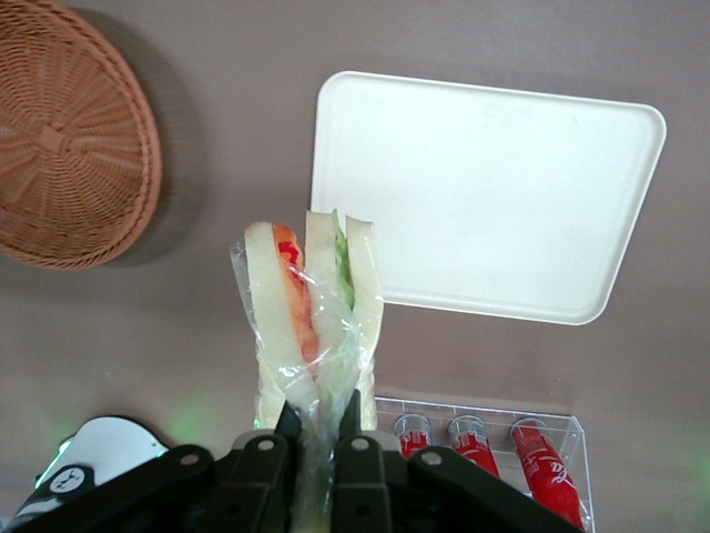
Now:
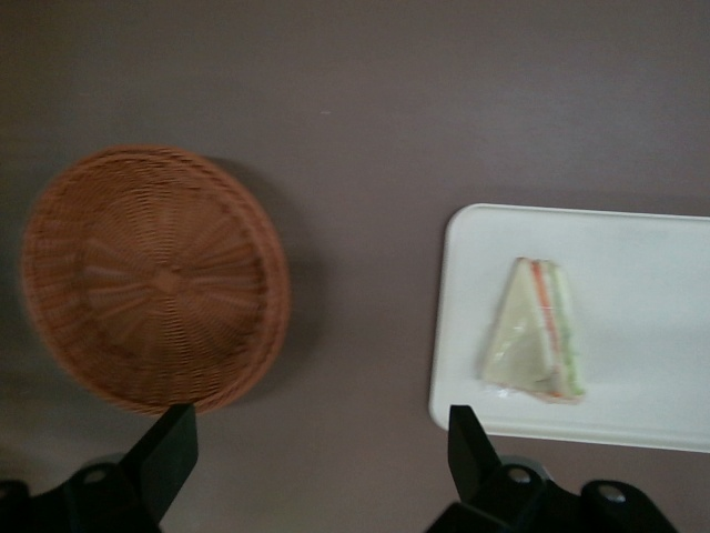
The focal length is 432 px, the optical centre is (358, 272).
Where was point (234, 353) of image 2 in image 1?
[122, 213]
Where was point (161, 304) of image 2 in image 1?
[50, 164]
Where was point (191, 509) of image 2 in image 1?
[103, 358]
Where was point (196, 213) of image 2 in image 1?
[72, 69]
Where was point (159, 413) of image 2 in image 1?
[53, 264]
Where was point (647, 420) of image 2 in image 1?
[503, 291]
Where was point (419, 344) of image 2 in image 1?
[297, 212]
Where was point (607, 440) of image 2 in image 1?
[467, 308]
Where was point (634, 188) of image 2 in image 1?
[501, 61]
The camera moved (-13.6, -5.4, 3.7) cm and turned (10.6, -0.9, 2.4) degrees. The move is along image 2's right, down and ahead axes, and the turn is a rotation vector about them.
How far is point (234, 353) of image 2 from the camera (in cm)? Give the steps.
Match in image 1: (122, 213)
Lens distortion: small
With the camera's turn undone = (122, 213) rotated by (-10.6, 0.9, -2.4) degrees = (132, 303)
Shift in x = 132 − 234 = -102 px
Pixels from centre = 132 − 358 = -226 px
Depth = (focal length × move right − pixels from centre × move ahead) ÷ shift = (432 × (-13.6) − (-226) × 3.7) ÷ (-102) = (-5875.2 − (-836.2)) ÷ (-102) = -5039 ÷ (-102) = 49.4 cm
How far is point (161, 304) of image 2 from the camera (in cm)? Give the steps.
Match in image 1: (50, 164)
Lens distortion: small
With the camera's turn undone = (50, 164) rotated by (-10.6, 0.9, -2.4) degrees = (65, 259)
Shift in x = 65 − 161 = -96 px
Pixels from centre = 65 − 358 = -293 px
Depth = (focal length × move right − pixels from centre × move ahead) ÷ shift = (432 × (-13.6) − (-293) × 3.7) ÷ (-96) = (-5875.2 − (-1084.1)) ÷ (-96) = -4791.1 ÷ (-96) = 49.9 cm
